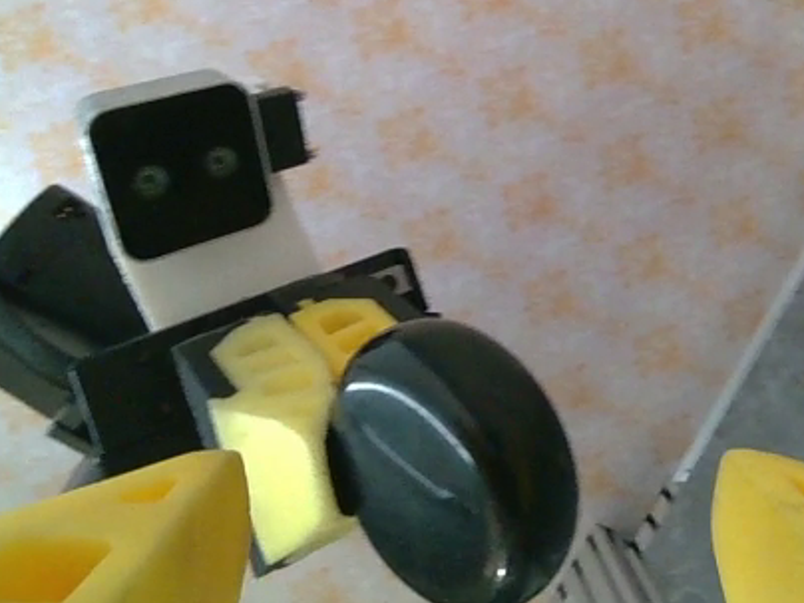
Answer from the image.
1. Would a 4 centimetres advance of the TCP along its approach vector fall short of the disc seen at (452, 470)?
no
